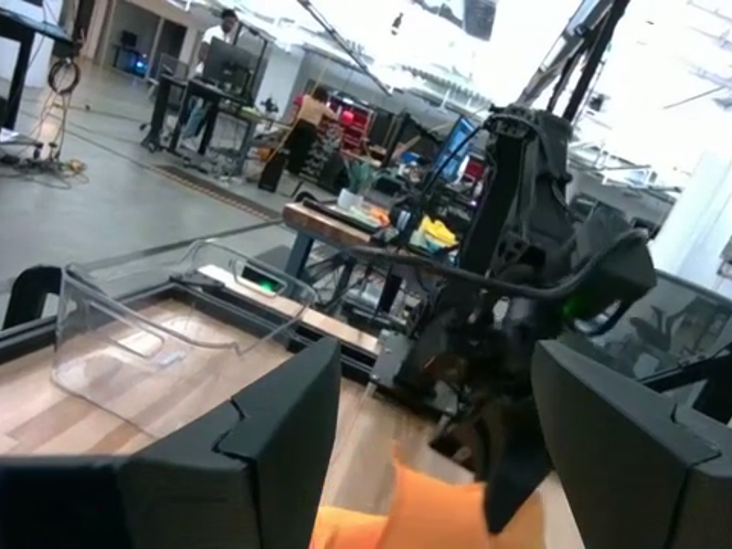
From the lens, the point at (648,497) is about 6 centimeters away.
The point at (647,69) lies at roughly 416 centimeters from the camera.
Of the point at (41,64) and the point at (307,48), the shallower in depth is the point at (41,64).
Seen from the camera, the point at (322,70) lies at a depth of 509 centimeters.
